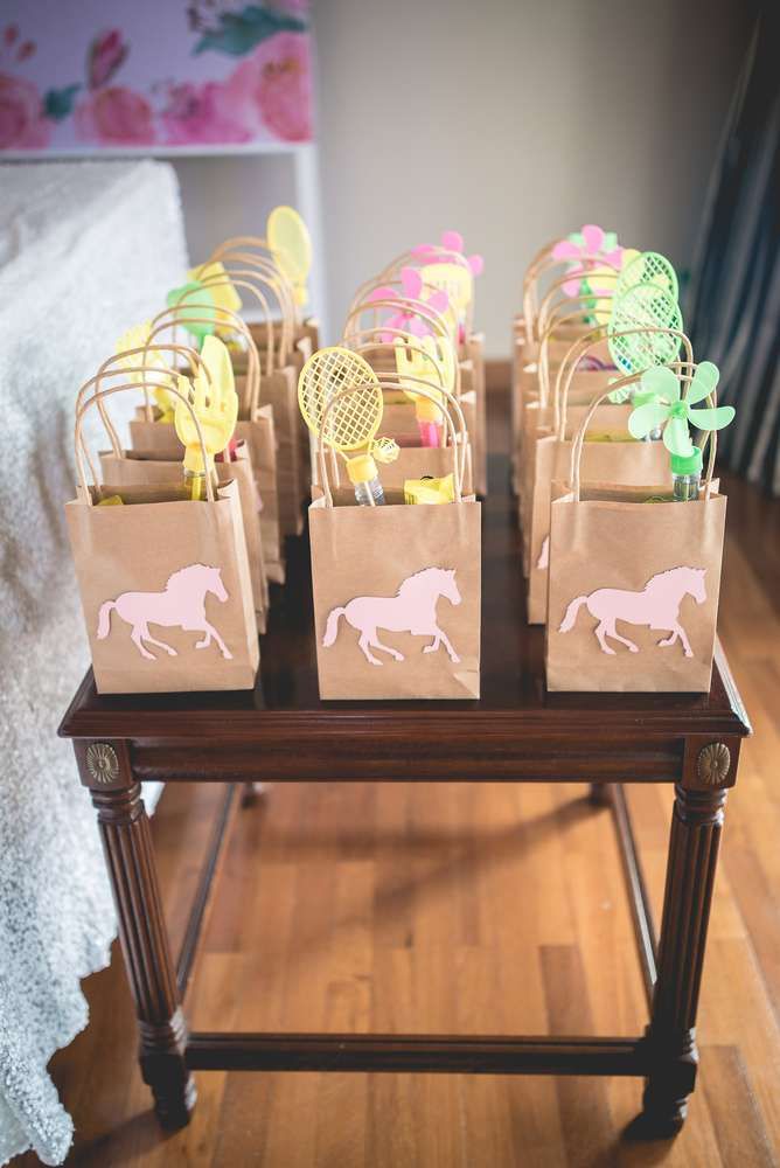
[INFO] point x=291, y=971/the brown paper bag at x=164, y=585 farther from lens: Point x=291, y=971
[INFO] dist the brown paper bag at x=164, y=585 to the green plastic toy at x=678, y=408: 0.41 meters
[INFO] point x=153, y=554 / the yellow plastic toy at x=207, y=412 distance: 0.13 meters
